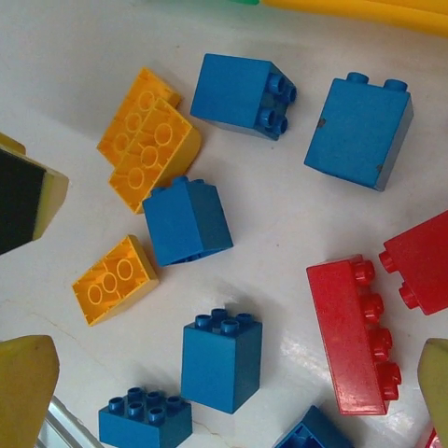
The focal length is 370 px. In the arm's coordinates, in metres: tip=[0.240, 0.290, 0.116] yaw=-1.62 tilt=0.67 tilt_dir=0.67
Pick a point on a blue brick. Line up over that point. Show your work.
Blue brick: at (364, 120)
Spot straight below the gripper: (316, 304)
Offset right in the image ≈ 0.020 m
Offset up in the image ≈ 0.076 m
Image right, in the arm's axes = (cos(yaw), sin(yaw)) = (cos(-1.62), sin(-1.62)) = (-0.049, -0.999)
Image up, in the arm's axes = (-sin(yaw), cos(yaw)) = (0.999, -0.049)
Move = offset right × image right + offset up × image up = 0.020 × (-0.049, -0.999) + 0.076 × (0.999, -0.049) = (0.075, -0.024) m
Goal = tip + move = (0.240, 0.290) + (0.075, -0.024) = (0.315, 0.266) m
Distance to move = √(0.075² + (-0.024)²) = 0.079 m
Already lined up (within 0.02 m)? 0.079 ≥ 0.02, so no
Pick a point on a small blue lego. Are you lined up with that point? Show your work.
Small blue lego: at (221, 344)
Spot straight below the gripper: (316, 304)
Offset right in the image ≈ -0.048 m
Offset up in the image ≈ -0.024 m
Image right, in the arm's axes = (cos(yaw), sin(yaw)) = (cos(-1.62), sin(-1.62)) = (-0.049, -0.999)
Image up, in the arm's axes = (-sin(yaw), cos(yaw)) = (0.999, -0.049)
Move = offset right × image right + offset up × image up = -0.048 × (-0.049, -0.999) + (-0.024) × (0.999, -0.049) = (-0.022, 0.049) m
Goal = tip + move = (0.240, 0.290) + (-0.022, 0.049) = (0.218, 0.339) m
Distance to move = √((-0.022)² + 0.049²) = 0.054 m
Lined up (within 0.02 m)? 0.054 ≥ 0.02, so no
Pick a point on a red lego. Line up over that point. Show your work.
Red lego: at (367, 380)
Spot straight below the gripper: (316, 304)
Offset right in the image ≈ 0.020 m
Offset up in the image ≈ -0.029 m
Image right, in the arm's axes = (cos(yaw), sin(yaw)) = (cos(-1.62), sin(-1.62)) = (-0.049, -0.999)
Image up, in the arm's axes = (-sin(yaw), cos(yaw)) = (0.999, -0.049)
Move = offset right × image right + offset up × image up = 0.020 × (-0.049, -0.999) + (-0.029) × (0.999, -0.049) = (-0.030, -0.019) m
Goal = tip + move = (0.240, 0.290) + (-0.030, -0.019) = (0.210, 0.271) m
Distance to move = √((-0.030)² + (-0.019)²) = 0.036 m
Already lined up (within 0.02 m)? 0.036 ≥ 0.02, so no
